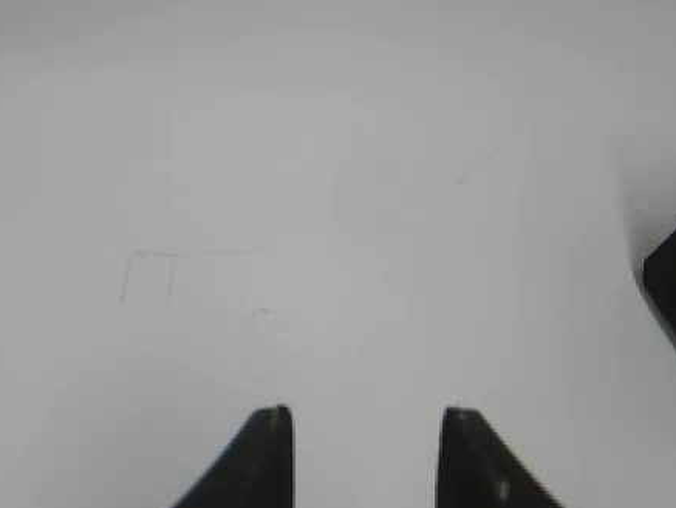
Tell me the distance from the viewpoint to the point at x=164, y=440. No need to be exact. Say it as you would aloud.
thirty-two centimetres

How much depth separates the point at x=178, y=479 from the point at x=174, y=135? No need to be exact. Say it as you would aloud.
fourteen centimetres

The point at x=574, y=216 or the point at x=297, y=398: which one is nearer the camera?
the point at x=297, y=398

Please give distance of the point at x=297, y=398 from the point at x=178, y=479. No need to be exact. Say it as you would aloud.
six centimetres

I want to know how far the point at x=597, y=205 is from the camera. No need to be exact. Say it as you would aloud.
forty-three centimetres

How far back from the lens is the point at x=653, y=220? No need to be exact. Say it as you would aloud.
forty-two centimetres

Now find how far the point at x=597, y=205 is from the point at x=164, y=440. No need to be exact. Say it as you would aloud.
twenty-seven centimetres

